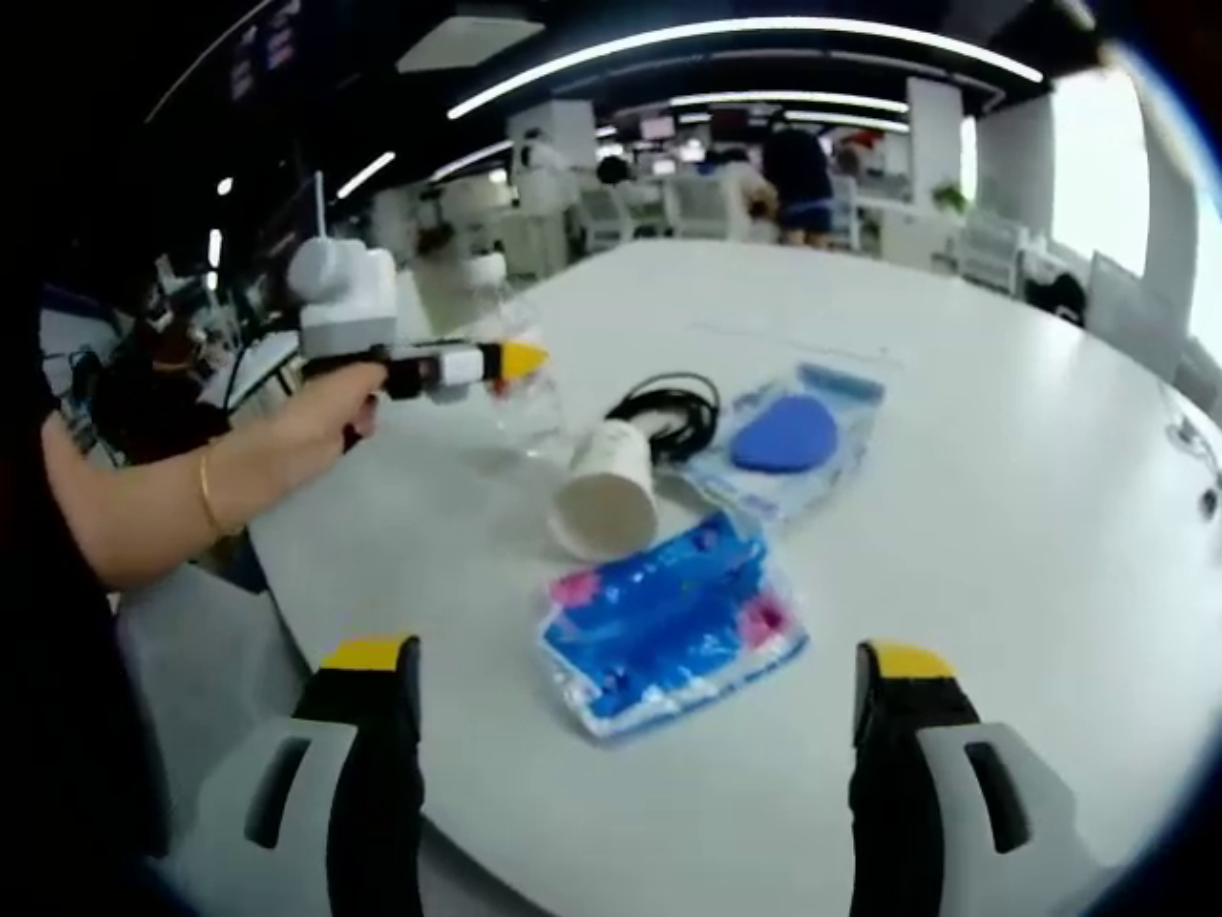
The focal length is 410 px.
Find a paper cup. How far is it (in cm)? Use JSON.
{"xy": [608, 490], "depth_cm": 23.5}
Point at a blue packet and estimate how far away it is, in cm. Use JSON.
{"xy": [669, 618], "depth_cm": 19.8}
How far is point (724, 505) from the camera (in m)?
0.261
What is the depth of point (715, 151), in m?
2.369
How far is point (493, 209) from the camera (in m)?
4.212
